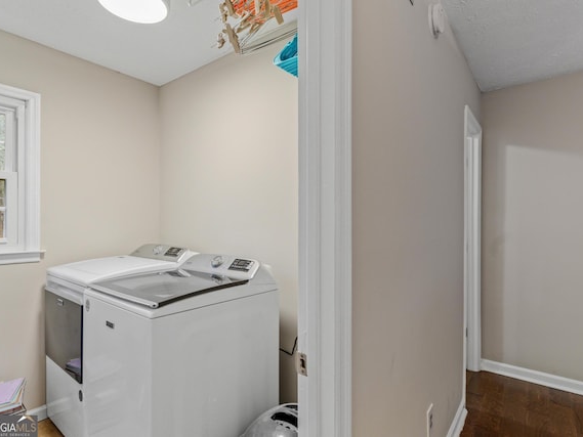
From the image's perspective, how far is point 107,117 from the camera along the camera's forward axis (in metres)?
2.41

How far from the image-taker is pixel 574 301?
2.25 meters

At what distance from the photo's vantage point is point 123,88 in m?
2.50

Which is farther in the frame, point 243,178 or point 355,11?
point 243,178

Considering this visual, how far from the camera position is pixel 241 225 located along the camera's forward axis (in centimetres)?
209

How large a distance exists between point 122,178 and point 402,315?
2.23m

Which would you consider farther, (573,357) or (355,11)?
(573,357)

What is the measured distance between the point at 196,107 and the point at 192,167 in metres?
0.43

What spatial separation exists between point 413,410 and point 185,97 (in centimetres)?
241

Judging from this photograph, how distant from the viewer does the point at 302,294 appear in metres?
0.82

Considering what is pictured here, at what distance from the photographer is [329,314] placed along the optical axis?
2.57ft

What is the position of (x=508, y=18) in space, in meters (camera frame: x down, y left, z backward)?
(-1.01, -1.09, -1.62)

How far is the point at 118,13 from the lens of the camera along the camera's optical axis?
4.69 ft

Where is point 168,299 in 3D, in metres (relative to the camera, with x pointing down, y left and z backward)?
(0.32, 0.48, -1.30)

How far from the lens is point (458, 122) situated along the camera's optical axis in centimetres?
183

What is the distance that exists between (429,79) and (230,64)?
132 centimetres

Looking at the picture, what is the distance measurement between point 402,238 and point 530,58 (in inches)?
70.8

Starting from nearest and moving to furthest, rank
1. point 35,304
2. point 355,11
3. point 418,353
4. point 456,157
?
1. point 355,11
2. point 418,353
3. point 456,157
4. point 35,304

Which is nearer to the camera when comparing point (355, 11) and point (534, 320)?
point (355, 11)

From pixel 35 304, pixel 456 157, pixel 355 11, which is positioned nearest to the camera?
pixel 355 11

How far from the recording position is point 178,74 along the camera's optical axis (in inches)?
97.1

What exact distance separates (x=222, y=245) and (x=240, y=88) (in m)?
1.02

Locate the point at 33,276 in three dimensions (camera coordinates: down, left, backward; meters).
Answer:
(0.37, 1.61, -2.10)
